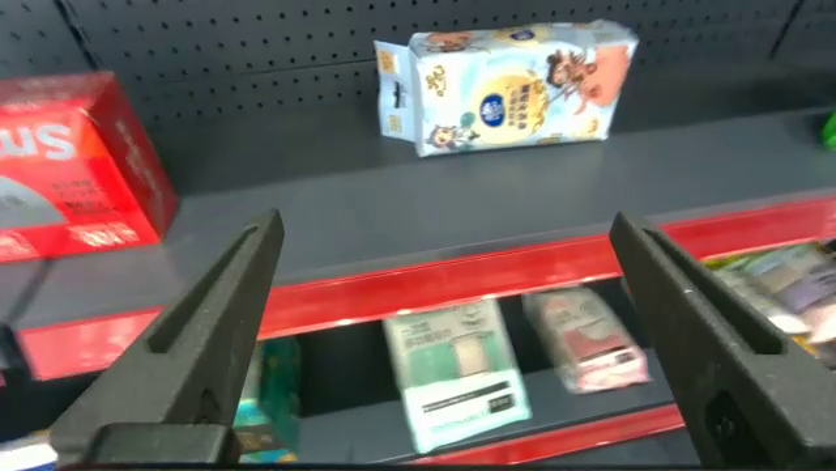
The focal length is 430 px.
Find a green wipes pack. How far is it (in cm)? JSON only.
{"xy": [460, 380], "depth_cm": 65.1}
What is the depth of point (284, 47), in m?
0.526
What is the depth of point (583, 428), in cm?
66.2
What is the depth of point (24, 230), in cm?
36.7
